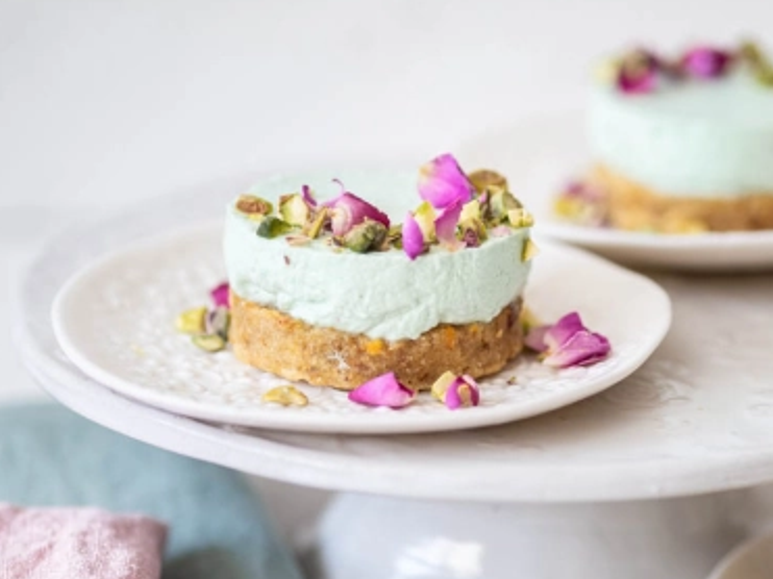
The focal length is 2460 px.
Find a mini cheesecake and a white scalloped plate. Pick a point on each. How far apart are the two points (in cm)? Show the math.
Mini cheesecake: pixel (378, 275), depth ~ 60.2 cm
White scalloped plate: pixel (232, 392), depth ~ 61.2 cm
Gap in the image plane ~ 4.7 cm
Depth gap = 61.2 - 60.2 = 1.0 cm
Distance = sqrt(gap in the image plane**2 + depth gap**2) = sqrt(4.7**2 + 1.0**2) = 4.8 cm
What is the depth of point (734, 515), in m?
0.708
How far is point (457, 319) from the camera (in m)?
0.614
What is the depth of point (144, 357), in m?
0.630
